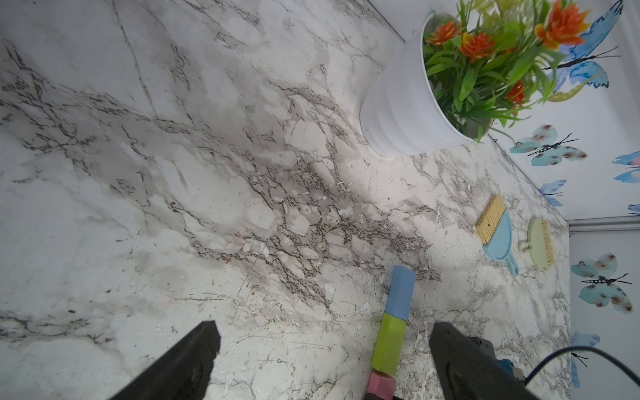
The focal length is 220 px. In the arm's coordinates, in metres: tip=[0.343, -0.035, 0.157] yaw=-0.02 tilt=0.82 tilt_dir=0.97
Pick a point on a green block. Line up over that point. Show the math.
Green block: pixel (385, 361)
Spot straight below the gripper: (247, 285)
Gap right in the picture ≈ 0.160 m
Gap up in the picture ≈ -0.091 m
Picture right, in the arm's axes = (cos(yaw), sin(yaw)) = (cos(-0.02), sin(-0.02)) = (1.000, -0.020)
Picture up, in the arm's axes = (-sin(yaw), cos(yaw)) = (0.020, 1.000)
Move = gap right × picture right + gap up × picture up = 0.160 × (1.000, -0.020) + (-0.091) × (0.020, 1.000) = (0.158, -0.094) m
Target = tip + move = (0.343, -0.035) + (0.158, -0.094) = (0.501, -0.129) m
Length of the move = √(0.158² + (-0.094)²) = 0.184 m
Lined up to begin with (within 0.02 m)? 0.184 ≥ 0.02, so no
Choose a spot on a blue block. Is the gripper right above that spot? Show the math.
Blue block: pixel (403, 281)
Spot straight below the gripper: (247, 285)
Gap right in the picture ≈ 0.196 m
Gap up in the picture ≈ -0.007 m
Picture right, in the arm's axes = (cos(yaw), sin(yaw)) = (cos(-0.02), sin(-0.02)) = (1.000, -0.020)
Picture up, in the arm's axes = (-sin(yaw), cos(yaw)) = (0.020, 1.000)
Move = gap right × picture right + gap up × picture up = 0.196 × (1.000, -0.020) + (-0.007) × (0.020, 1.000) = (0.196, -0.011) m
Target = tip + move = (0.343, -0.035) + (0.196, -0.011) = (0.539, -0.046) m
Length of the move = √(0.196² + (-0.011)²) = 0.196 m
Lined up (within 0.02 m)? 0.196 ≥ 0.02, so no
